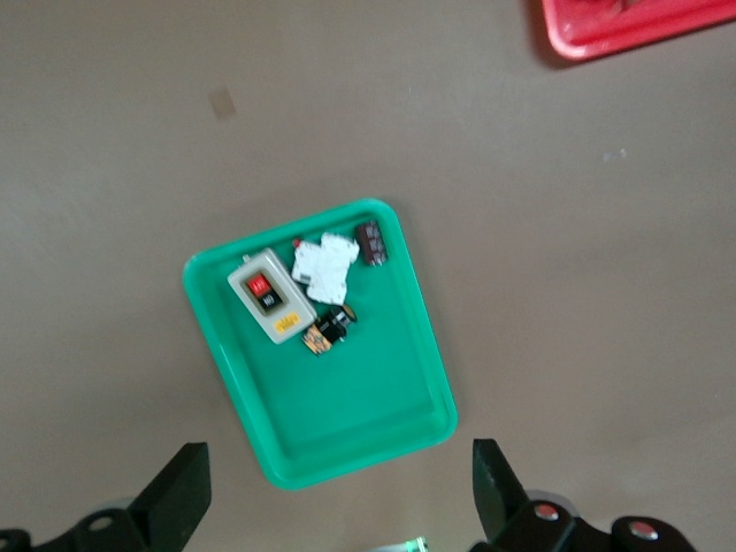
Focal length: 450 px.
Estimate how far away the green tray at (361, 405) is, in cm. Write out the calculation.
Physical size ≈ 33.0 cm
Opposite edges: (282, 225), (361, 467)
Size in pixels = √((361 − 282)² + (467 − 225)²) = 255 px
Distance from the camera = focal length × physical size ÷ size in pixels = 450 × 33.0 ÷ 255 = 58.2 cm
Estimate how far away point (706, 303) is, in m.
0.604
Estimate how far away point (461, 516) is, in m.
0.649
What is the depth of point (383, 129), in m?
0.525
